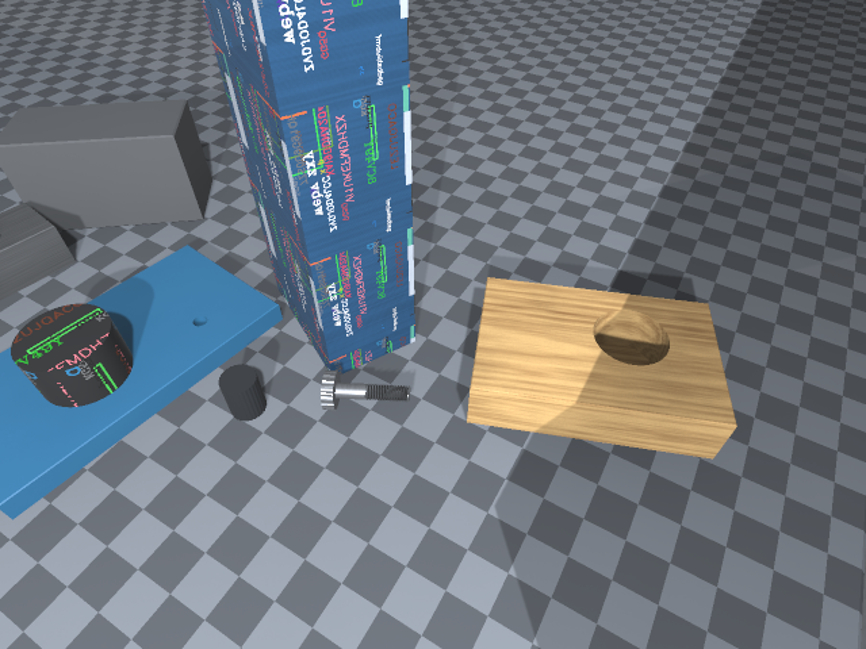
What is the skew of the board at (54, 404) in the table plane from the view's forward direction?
about 38 deg
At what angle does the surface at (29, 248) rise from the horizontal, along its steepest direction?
about 89 deg
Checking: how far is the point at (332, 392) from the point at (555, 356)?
about 4.2 inches
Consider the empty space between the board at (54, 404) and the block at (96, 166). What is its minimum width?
about 1.6 inches
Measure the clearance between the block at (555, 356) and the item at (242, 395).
about 3.9 inches
